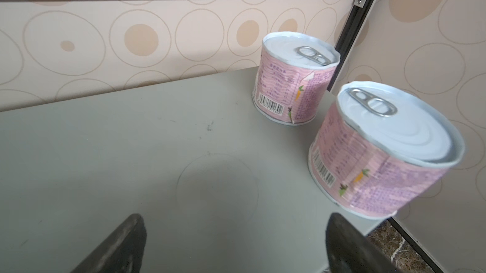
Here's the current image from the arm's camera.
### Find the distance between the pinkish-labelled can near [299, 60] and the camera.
18.3 centimeters

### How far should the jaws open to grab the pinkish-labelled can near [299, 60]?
6.5 centimeters

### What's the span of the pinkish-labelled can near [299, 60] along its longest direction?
9.3 centimeters

